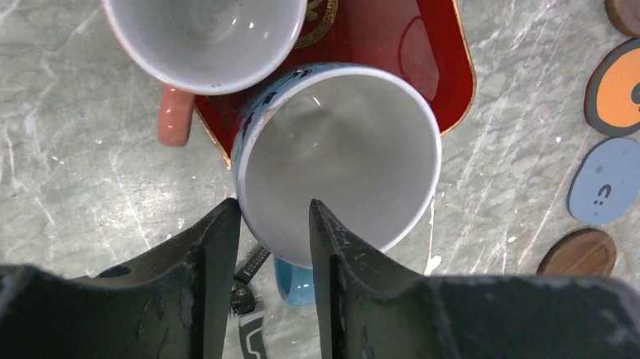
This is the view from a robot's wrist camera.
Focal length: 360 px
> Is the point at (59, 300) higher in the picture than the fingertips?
No.
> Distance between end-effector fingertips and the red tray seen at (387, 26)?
About 148 mm from the red tray.
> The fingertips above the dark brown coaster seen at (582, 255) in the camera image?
Yes.
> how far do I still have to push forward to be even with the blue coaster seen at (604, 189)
The blue coaster seen at (604, 189) is 109 mm ahead.
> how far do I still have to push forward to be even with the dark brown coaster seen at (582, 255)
Still 70 mm.
